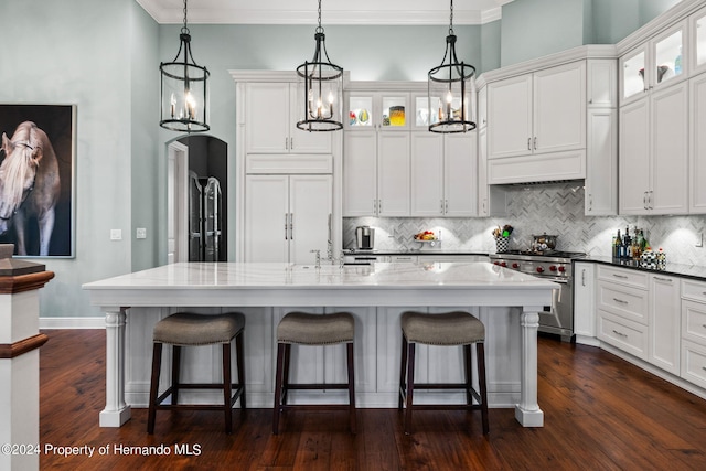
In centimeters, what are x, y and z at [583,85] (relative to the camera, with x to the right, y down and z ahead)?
(237, -155, 434)

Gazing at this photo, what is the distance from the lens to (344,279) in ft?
8.64

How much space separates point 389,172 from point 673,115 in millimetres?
2845

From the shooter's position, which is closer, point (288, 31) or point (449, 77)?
point (449, 77)

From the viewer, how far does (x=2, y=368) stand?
104 cm

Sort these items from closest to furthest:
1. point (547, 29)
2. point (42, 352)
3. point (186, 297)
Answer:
1. point (186, 297)
2. point (42, 352)
3. point (547, 29)

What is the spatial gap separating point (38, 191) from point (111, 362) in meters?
3.21

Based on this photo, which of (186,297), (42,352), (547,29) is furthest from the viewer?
(547,29)

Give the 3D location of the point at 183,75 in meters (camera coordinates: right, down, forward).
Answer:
(-1.07, -1.01, 2.65)

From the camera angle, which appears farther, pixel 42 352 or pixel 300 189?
pixel 300 189

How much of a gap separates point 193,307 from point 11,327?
1708 millimetres

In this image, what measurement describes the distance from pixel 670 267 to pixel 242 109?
4.59 metres

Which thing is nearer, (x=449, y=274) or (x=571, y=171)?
(x=449, y=274)

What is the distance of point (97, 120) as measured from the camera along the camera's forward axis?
478 centimetres

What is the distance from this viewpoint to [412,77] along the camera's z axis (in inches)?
218

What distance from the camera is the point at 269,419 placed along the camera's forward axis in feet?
8.79

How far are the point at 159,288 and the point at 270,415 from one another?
1.09m

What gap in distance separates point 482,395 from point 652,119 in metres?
3.07

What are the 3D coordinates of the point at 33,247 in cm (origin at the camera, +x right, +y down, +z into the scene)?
(-357, 14, 471)

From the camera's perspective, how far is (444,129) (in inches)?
112

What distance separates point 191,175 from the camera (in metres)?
6.69

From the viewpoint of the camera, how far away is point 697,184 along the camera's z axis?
10.9 feet

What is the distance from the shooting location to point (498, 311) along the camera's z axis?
2.82m
